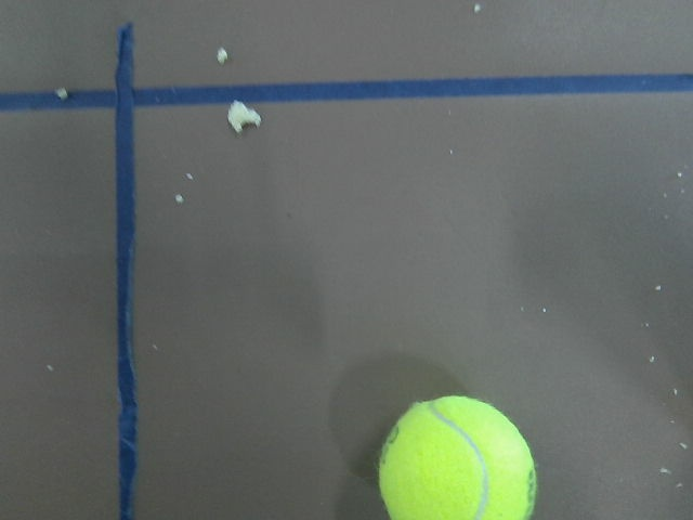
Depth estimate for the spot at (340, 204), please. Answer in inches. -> 10.5 inches
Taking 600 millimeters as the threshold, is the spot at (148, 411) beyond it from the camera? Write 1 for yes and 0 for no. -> 0
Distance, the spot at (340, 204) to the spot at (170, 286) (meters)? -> 0.099 meters
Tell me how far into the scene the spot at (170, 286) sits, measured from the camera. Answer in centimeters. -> 26.4 centimeters
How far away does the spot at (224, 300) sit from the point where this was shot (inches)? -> 10.4 inches
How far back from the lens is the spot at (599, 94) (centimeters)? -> 26.7 centimeters
